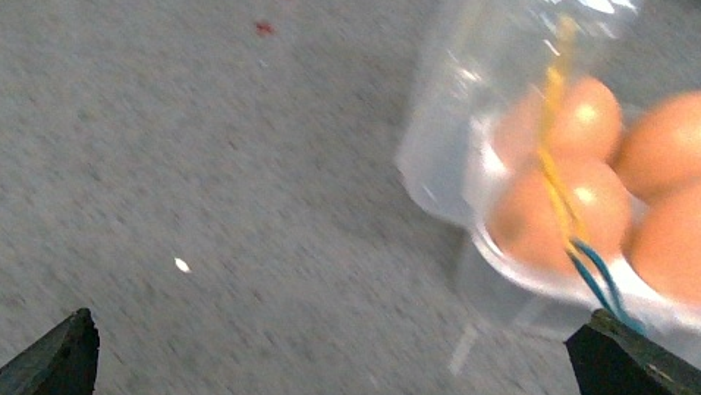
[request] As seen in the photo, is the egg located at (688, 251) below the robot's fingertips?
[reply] no
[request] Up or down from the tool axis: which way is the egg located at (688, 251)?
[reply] down
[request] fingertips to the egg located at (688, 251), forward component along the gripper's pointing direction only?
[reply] 6.9 cm
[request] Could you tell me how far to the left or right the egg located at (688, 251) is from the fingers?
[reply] 11.6 cm to the right
